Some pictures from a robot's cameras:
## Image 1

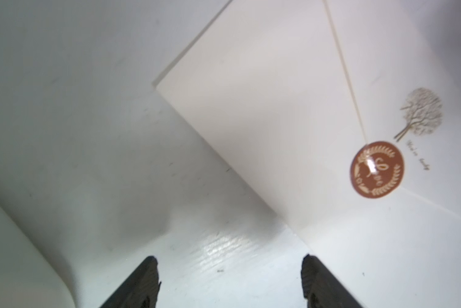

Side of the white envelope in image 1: right.
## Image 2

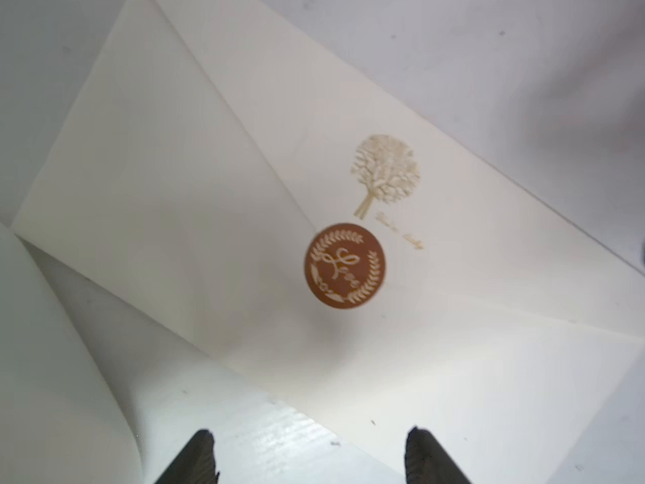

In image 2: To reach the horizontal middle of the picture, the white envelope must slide right.
